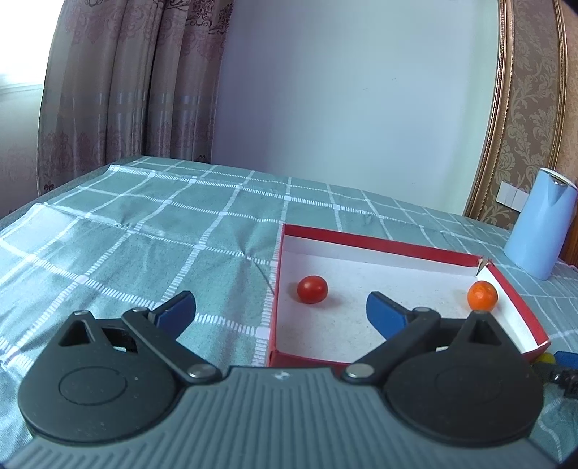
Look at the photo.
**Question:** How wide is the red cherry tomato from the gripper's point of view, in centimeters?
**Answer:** Looks like 2.9 cm.

